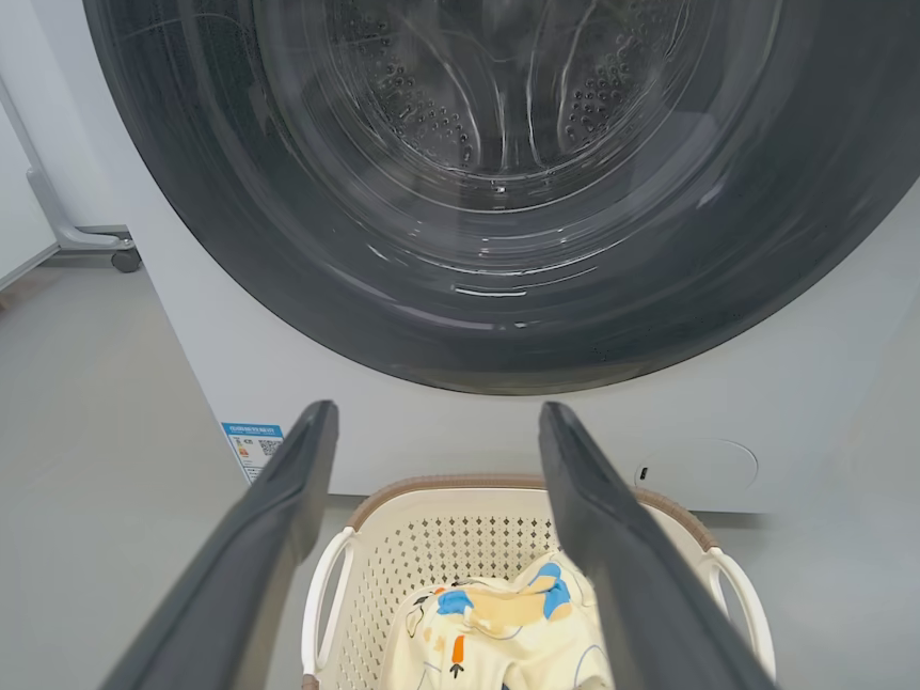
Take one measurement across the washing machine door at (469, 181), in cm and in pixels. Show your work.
Real size ~ 44.4 cm
Edges: (157, 181), (913, 181)
Size in pixels = 913 - 157 = 756 px
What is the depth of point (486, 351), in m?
0.388
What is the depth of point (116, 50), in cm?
30.1
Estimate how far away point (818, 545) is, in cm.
51.1
